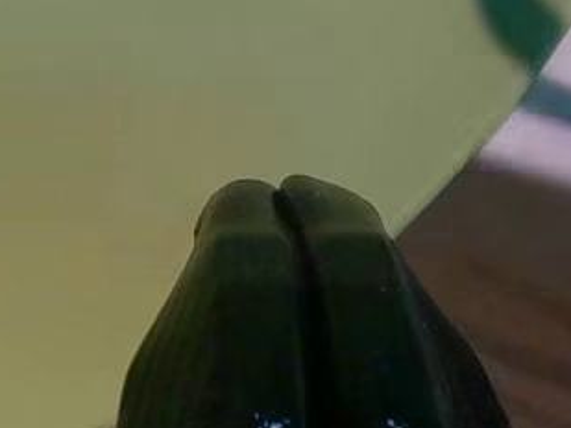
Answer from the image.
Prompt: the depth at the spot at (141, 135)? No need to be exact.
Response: 12cm

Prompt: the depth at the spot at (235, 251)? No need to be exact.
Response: 7cm

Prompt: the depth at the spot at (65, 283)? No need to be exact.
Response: 12cm

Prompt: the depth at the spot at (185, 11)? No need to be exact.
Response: 12cm

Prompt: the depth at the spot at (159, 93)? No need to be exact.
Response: 12cm

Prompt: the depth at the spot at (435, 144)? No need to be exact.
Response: 11cm

